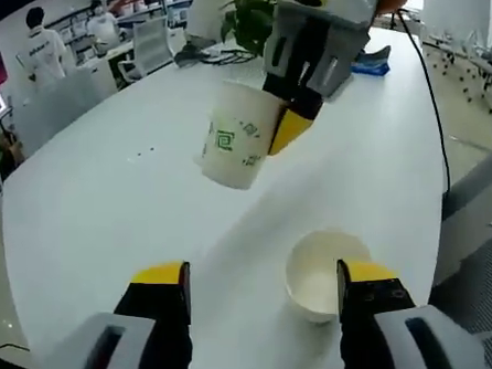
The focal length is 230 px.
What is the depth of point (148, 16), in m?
4.051
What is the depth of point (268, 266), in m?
0.282
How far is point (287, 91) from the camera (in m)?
0.195
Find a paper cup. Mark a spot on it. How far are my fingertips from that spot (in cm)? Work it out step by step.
Where the fingertips would meet: at (256, 245), depth ~ 12.4 cm
Paper cup: at (246, 115), depth ~ 18.8 cm
Forward = object depth - fingertip depth = 18.8 - 12.4 = 6.4 cm
Right of the fingertips ~ -0.9 cm
Down from the fingertips ~ -8.3 cm
Total distance = sqrt(forward**2 + right**2 + down**2) = sqrt(6.4**2 + (-0.9)**2 + (-8.3)**2) = 10.5 cm
